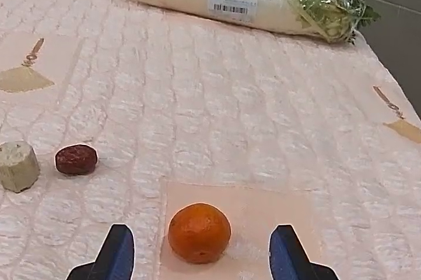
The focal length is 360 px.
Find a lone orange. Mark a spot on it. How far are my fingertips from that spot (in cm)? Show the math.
Where the fingertips would meet: pixel (197, 243), depth ≈ 12.9 cm
Lone orange: pixel (199, 232), depth ≈ 18.5 cm
Forward = object depth - fingertip depth = 18.5 - 12.9 = 5.6 cm
Right of the fingertips ≈ 0.1 cm
Down from the fingertips ≈ 1.0 cm
Total distance = √(forward² + right² + down²) = √(5.6² + 0.1² + 1.0²) = 5.7 cm
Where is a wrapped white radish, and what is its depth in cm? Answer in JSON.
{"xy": [240, 3], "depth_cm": 41.0}
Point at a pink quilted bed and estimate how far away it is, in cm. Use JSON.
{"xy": [135, 104], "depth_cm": 30.3}
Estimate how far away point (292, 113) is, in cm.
31.8
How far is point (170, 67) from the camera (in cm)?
35.2
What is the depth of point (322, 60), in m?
0.402
